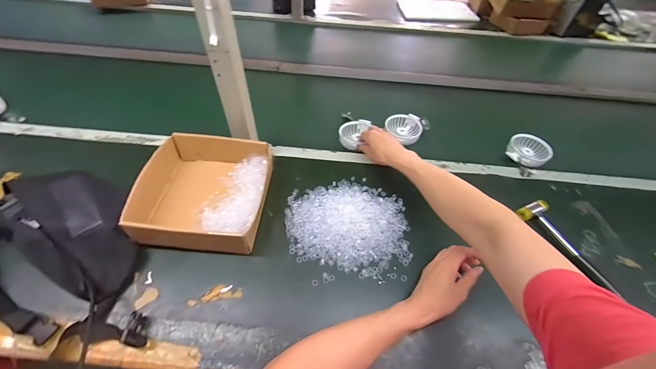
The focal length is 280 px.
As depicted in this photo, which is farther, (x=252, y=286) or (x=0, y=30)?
(x=0, y=30)

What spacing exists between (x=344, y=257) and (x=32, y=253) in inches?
18.13

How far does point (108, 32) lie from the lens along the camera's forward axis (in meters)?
1.29

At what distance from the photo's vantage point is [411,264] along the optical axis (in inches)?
18.58

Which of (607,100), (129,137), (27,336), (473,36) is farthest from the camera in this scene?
(473,36)

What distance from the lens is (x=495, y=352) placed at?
0.41 m

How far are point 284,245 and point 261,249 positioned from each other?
0.04 m

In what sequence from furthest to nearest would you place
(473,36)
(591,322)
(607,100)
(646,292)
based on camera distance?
(473,36) → (607,100) → (646,292) → (591,322)

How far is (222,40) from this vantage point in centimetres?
43.2

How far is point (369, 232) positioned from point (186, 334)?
0.32 meters

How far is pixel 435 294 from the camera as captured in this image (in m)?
0.40

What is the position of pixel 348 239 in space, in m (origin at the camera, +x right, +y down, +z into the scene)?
(0.036, 0.094, 0.477)

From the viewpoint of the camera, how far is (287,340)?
40.3cm

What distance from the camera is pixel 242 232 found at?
42.8cm

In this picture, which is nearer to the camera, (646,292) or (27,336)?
(27,336)

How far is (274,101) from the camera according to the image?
952mm

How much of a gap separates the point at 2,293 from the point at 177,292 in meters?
0.26

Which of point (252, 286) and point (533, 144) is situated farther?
point (533, 144)

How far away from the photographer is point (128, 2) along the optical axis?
1.11 m

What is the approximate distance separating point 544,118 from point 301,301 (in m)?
1.16

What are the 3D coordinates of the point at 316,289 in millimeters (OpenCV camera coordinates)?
(-19, 169, 447)

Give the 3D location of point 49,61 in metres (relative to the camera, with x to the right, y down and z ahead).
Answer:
(-1.141, -0.504, 1.137)

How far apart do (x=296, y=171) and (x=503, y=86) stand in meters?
0.74
